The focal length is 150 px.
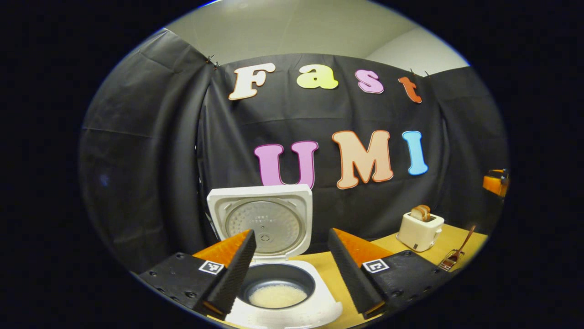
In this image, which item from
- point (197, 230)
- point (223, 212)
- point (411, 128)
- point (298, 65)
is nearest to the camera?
point (223, 212)

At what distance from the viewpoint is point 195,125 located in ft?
2.030

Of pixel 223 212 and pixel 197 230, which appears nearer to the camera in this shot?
pixel 223 212

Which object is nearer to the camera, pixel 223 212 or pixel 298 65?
pixel 223 212

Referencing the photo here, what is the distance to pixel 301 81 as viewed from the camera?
2.331 feet

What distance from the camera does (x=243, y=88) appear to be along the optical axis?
0.748 meters

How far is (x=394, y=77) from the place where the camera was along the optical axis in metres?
0.653

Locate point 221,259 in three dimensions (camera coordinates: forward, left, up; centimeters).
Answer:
(7.9, 5.4, -8.0)

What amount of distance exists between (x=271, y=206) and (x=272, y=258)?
0.211 metres

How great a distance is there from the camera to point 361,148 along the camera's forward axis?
65.2 cm

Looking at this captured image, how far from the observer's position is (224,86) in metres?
0.750

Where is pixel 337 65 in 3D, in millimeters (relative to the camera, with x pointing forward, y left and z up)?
(689, -291, 732)

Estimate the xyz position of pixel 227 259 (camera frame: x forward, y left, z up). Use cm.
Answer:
(8.2, 4.9, -8.1)

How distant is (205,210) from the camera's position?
64.5cm

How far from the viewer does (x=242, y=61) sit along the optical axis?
2.502ft

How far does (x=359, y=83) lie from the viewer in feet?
2.184

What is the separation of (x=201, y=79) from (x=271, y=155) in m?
0.732

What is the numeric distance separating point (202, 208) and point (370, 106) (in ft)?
3.585

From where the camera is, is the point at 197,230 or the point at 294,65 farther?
the point at 294,65

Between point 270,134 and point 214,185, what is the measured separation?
1.360 feet

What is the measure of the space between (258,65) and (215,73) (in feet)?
1.095

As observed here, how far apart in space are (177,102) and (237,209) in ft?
2.157

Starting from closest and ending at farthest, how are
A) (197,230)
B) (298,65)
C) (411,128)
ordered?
(197,230) → (411,128) → (298,65)
